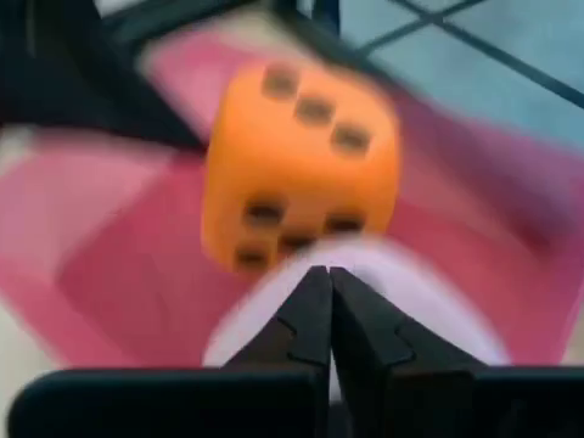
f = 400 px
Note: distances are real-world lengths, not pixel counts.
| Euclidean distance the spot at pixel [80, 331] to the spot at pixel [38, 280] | 5.3 centimeters |
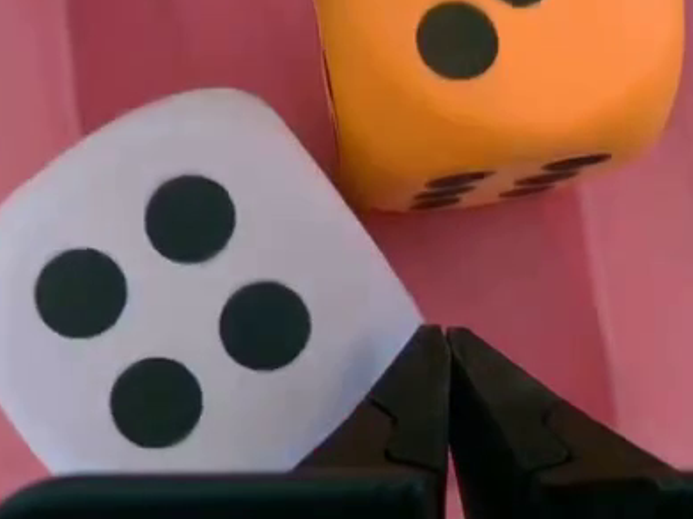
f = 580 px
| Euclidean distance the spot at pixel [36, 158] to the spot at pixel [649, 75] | 18.5 centimeters |
